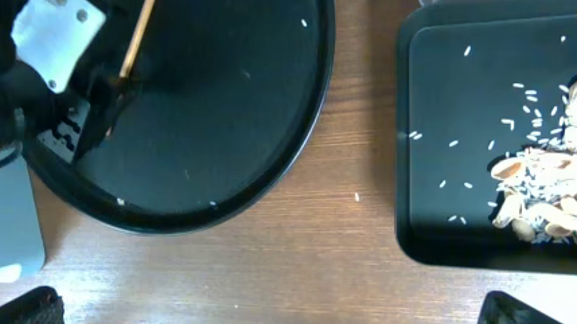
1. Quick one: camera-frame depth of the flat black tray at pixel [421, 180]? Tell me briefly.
Somewhere near 36.2 cm.
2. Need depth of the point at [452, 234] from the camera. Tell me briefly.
Roughly 36.2 cm.
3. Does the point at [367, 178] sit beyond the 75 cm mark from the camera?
No
